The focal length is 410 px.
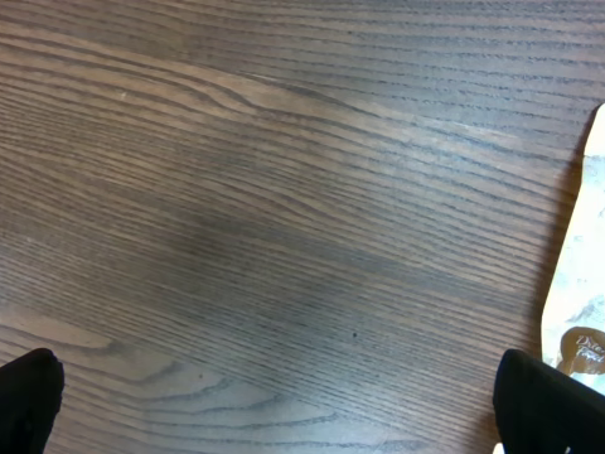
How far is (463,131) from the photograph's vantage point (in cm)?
20.3

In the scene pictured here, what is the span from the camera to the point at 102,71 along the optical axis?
0.706 feet

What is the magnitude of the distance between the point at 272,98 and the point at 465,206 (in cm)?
11.0

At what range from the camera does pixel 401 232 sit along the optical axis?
21.2 centimetres

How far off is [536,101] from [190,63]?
170 millimetres

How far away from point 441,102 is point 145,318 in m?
0.197

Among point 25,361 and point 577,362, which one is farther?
point 577,362

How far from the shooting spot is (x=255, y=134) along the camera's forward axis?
0.212m

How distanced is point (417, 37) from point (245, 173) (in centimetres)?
10.7

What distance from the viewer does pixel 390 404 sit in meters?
0.225

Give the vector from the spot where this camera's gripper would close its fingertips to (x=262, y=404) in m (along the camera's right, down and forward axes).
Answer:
(-0.015, 0.067, 0.137)

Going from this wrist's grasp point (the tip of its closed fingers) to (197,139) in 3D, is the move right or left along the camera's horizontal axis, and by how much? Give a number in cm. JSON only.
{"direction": "left", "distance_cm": 4.8}

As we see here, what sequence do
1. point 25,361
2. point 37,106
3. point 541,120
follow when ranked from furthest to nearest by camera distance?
point 37,106
point 541,120
point 25,361

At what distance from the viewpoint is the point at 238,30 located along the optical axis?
0.206 meters

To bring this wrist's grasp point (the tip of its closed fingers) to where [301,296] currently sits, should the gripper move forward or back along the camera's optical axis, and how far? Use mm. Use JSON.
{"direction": "forward", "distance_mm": 127}

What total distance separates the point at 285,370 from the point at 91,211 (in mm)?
142

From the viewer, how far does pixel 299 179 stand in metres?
0.213

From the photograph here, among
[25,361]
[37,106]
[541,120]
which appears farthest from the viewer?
[37,106]

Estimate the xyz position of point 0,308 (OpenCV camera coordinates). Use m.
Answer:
(-0.188, 0.051, 0.240)

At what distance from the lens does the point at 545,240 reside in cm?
20.7

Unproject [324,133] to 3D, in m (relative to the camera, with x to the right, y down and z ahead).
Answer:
(0.011, -0.048, 0.209)

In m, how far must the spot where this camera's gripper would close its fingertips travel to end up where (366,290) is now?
0.130

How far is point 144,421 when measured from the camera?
0.789 ft

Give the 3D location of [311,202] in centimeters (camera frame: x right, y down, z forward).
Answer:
(0.4, -1.3, 21.4)

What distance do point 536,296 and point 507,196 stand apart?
5.3 cm

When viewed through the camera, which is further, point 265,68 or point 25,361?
point 265,68
